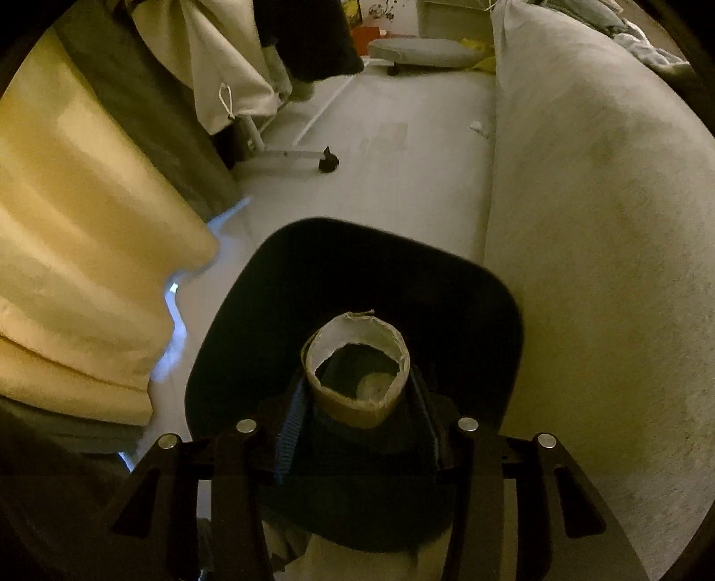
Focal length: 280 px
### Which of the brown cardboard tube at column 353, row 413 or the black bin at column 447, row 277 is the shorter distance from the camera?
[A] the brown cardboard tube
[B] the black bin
A

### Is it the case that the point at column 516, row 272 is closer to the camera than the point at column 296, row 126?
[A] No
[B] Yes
B

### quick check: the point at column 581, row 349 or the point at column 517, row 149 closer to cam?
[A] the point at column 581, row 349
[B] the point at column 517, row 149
A

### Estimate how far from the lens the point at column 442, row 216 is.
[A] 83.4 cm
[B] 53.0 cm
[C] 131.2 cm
B

